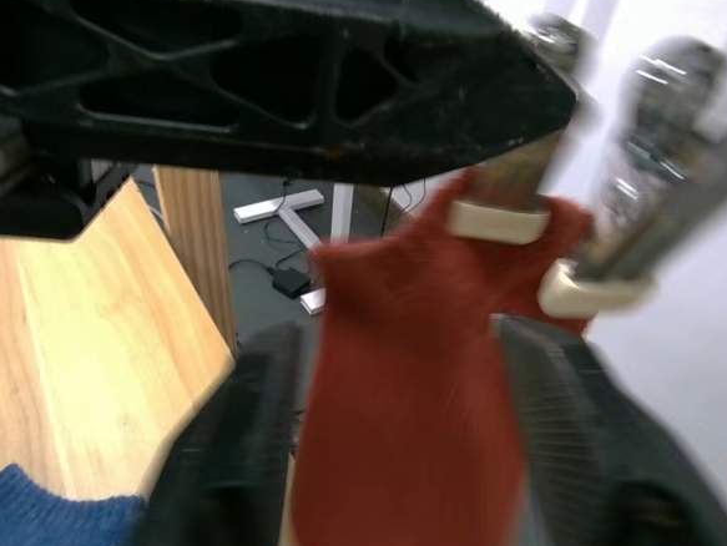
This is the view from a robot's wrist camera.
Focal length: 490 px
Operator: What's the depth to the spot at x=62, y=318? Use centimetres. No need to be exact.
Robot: Approximately 32 centimetres.
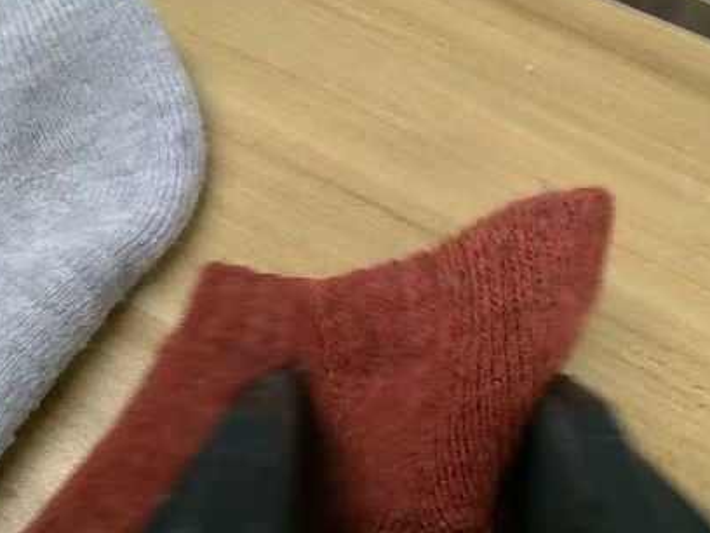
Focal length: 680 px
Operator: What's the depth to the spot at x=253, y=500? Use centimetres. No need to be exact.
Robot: Approximately 7 centimetres.
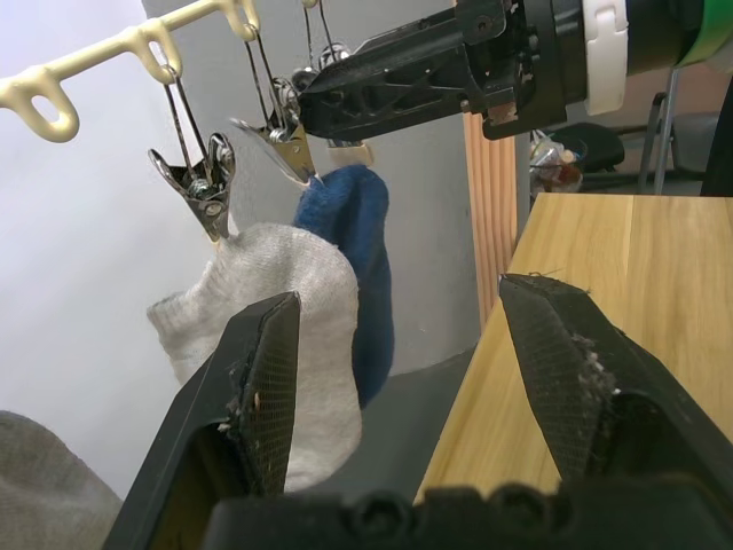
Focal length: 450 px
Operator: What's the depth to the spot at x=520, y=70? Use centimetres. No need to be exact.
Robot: Approximately 15 centimetres.
